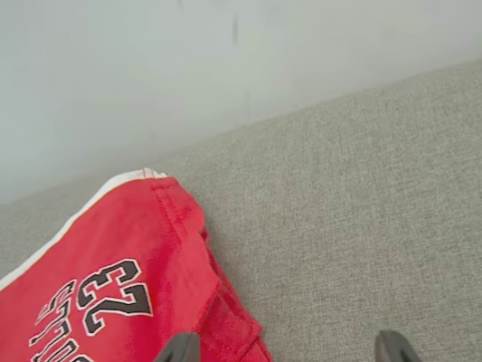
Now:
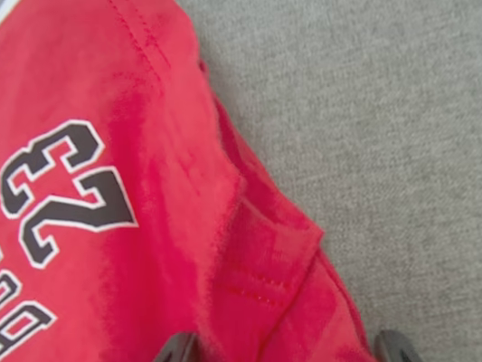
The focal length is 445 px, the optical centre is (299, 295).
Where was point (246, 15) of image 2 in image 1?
[238, 207]
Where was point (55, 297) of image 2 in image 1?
[96, 351]
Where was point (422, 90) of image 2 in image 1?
[328, 253]
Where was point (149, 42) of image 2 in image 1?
[177, 221]
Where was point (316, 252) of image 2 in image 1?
[256, 337]
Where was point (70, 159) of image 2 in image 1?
[120, 278]
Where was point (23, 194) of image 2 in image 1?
[90, 296]
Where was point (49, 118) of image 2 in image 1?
[112, 257]
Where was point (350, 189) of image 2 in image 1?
[282, 306]
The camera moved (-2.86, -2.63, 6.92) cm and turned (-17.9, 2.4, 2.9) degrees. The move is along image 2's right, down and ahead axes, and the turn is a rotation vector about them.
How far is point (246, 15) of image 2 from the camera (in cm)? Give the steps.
Match in image 1: (238, 207)
Lens distortion: small
Corrected for the turn = (238, 207) rotated by (17.9, -2.4, -2.9) degrees = (201, 51)
Shift in x = 201 - 246 = -45 px
Pixels from centre = 201 - 299 = -98 px
Depth = (focal length · move right - pixels from centre · move ahead) / shift = (445 · (-2.86) - (-98) · 6.92) / (-45) = (-1272.7 - (-678.16)) / (-45) = -594.54 / (-45) = 13.2 cm
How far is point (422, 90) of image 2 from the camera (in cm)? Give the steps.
Match in image 1: (328, 253)
Lens distortion: small
Corrected for the turn = (328, 253) rotated by (17.9, -2.4, -2.9) degrees = (305, 103)
Shift in x = 305 - 422 = -117 px
Pixels from centre = 305 - 299 = 6 px
Depth = (focal length · move right - pixels from centre · move ahead) / shift = (445 · (-2.86) - 6 · 6.92) / (-117) = (-1272.7 - 41.52) / (-117) = -1314.22 / (-117) = 11.2 cm
